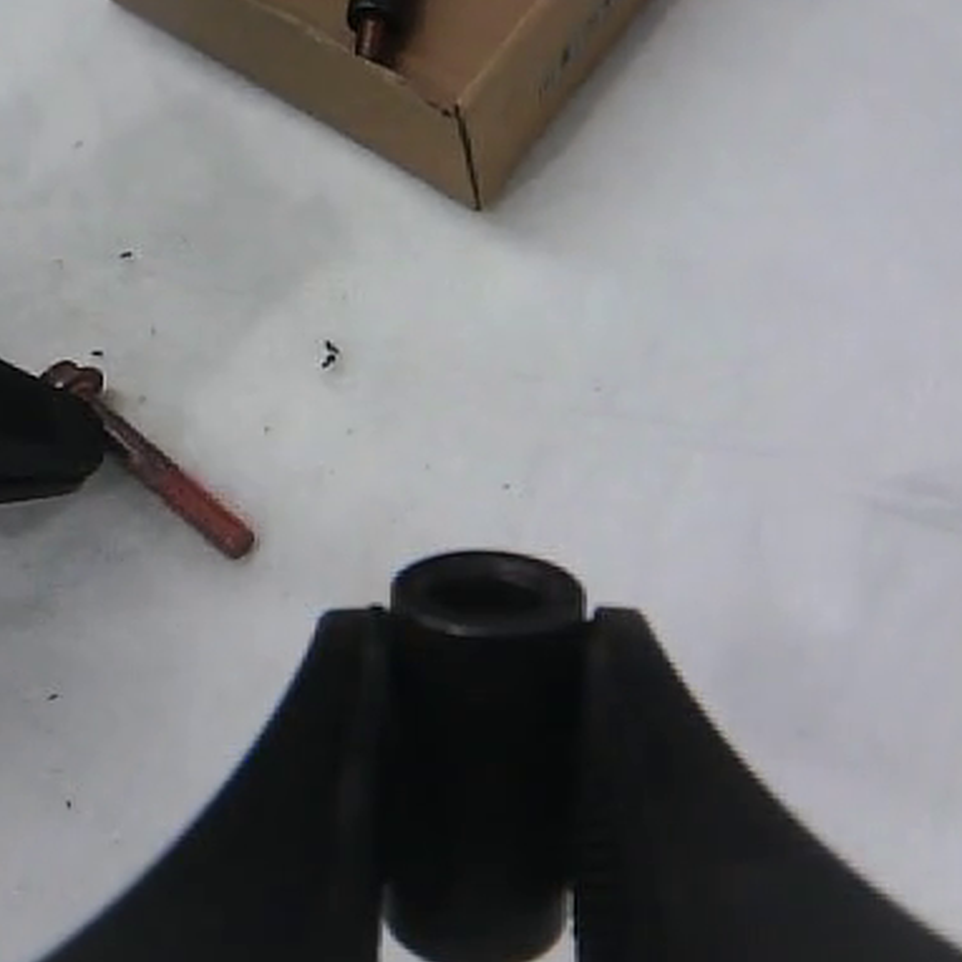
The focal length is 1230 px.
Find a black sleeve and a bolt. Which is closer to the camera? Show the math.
Black sleeve: pixel (479, 802), depth ≈ 10.3 cm
Bolt: pixel (177, 499), depth ≈ 33.4 cm
Depths: 10.3 < 33.4
Closer: black sleeve
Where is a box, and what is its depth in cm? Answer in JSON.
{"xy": [593, 21], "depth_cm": 35.6}
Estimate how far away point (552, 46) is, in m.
0.340
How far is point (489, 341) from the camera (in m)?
0.350
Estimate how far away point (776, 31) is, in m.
0.377
